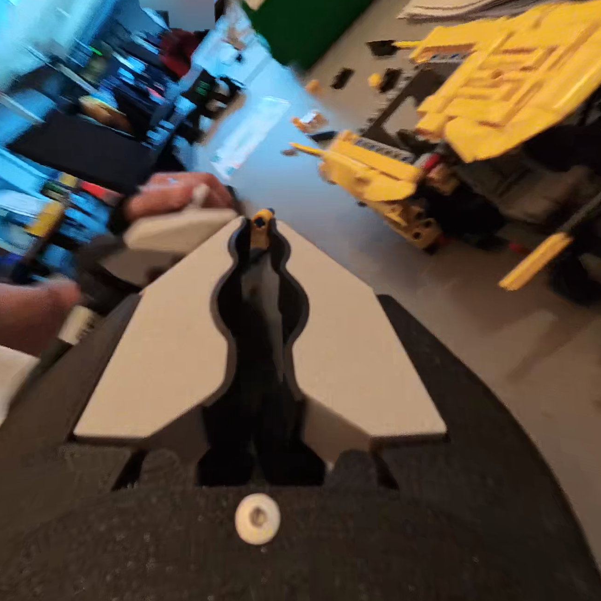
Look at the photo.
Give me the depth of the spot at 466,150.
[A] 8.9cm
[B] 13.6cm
B
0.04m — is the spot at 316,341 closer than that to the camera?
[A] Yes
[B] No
B
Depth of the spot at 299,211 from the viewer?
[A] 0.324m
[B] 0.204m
A
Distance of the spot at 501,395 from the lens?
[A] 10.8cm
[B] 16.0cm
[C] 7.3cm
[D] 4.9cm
B
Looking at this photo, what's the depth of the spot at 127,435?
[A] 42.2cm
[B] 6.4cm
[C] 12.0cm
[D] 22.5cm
B
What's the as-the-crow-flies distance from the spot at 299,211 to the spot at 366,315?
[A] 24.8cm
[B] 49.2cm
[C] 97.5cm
A
